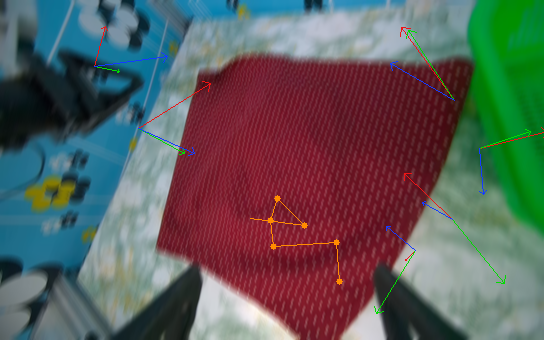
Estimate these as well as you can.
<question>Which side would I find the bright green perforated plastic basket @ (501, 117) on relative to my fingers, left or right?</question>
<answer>right</answer>
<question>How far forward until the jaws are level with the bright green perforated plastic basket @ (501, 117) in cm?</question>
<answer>around 10.2 cm</answer>
